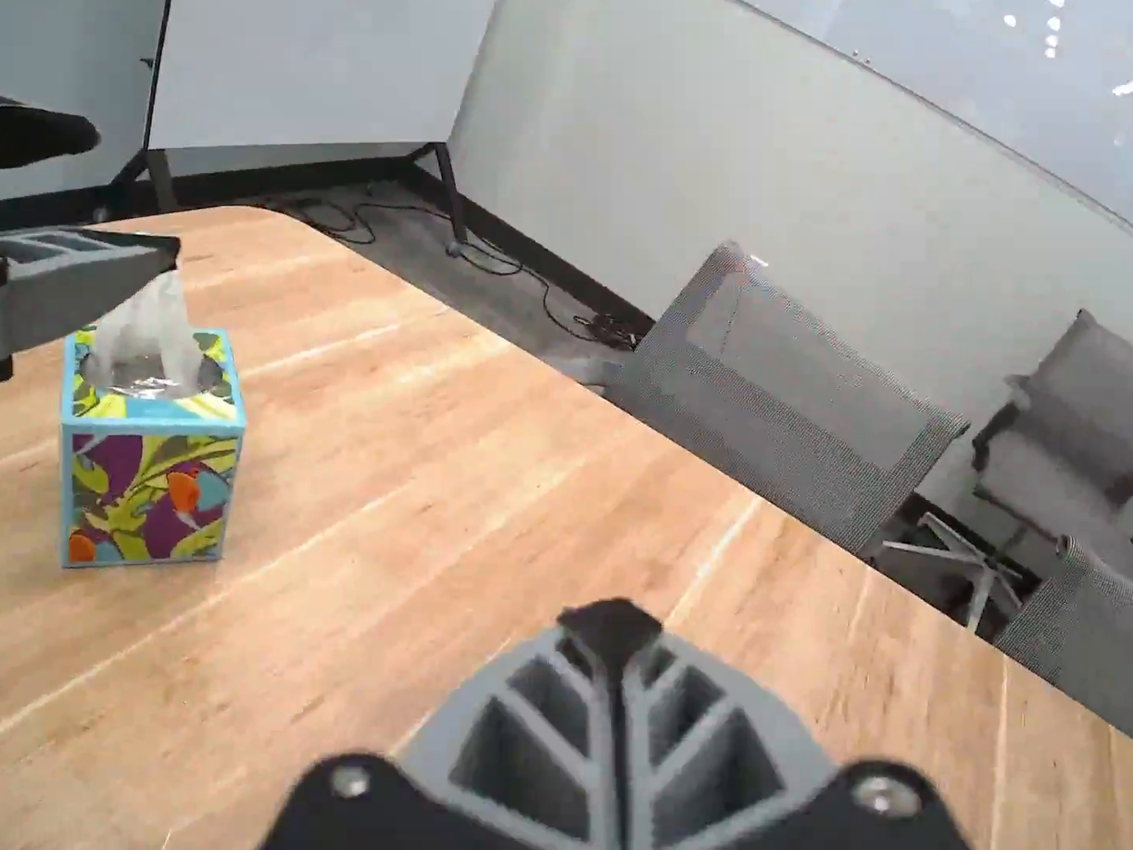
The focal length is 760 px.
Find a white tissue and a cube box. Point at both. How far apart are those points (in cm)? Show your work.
White tissue: pixel (149, 329), depth ~ 46.8 cm
Cube box: pixel (149, 476), depth ~ 47.0 cm
Offset across the image ~ 9.5 cm
Depth offset = 47.0 - 46.8 = 0.2 cm
Distance = sqrt(offset across the image**2 + depth offset**2) = sqrt(9.5**2 + 0.2**2) = 9.5 cm
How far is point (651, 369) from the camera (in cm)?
118.7
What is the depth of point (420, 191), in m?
3.041
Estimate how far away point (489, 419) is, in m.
0.831
